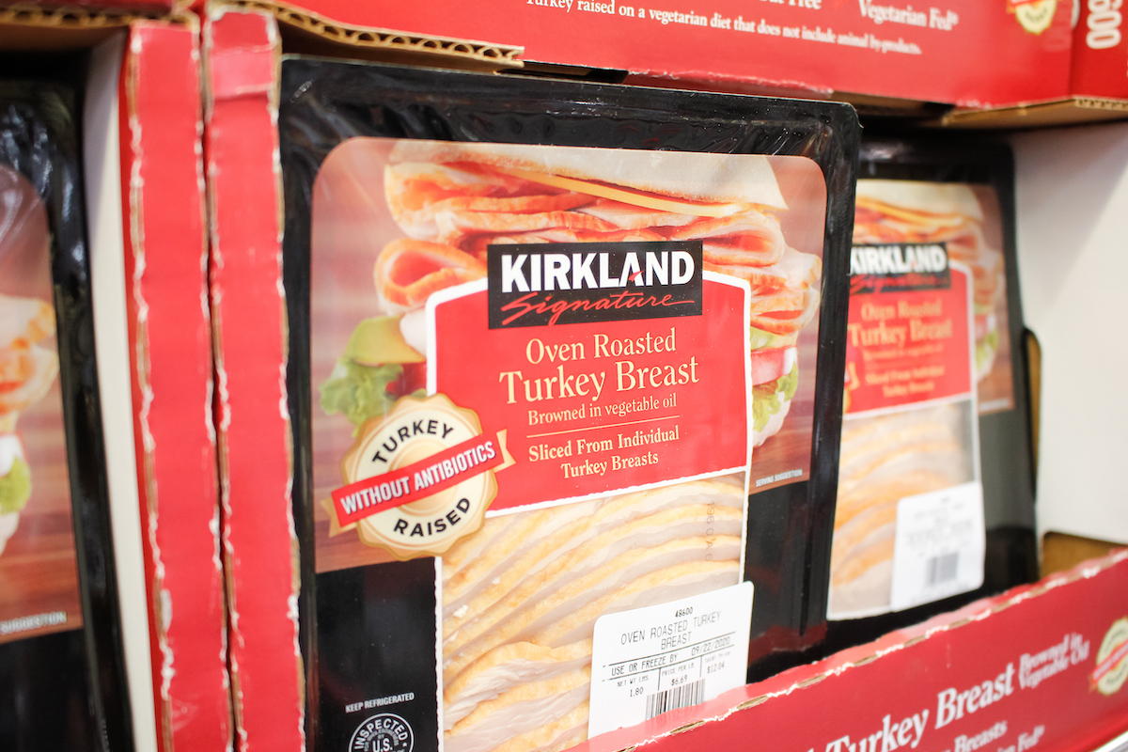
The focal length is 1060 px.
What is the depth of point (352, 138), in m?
0.332
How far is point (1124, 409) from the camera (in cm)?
57.8
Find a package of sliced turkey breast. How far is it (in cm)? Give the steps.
Pixel: (917, 391)
Edges: (921, 617), (944, 143)
Span in the image = √((944 − 921)² + (617 − 143)²) = 475 px
True span ≈ 25.0 cm
Distance = focal length × true span / span in the image = 1060 × 25.0 / 475 = 55.8 cm
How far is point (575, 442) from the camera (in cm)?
38.1
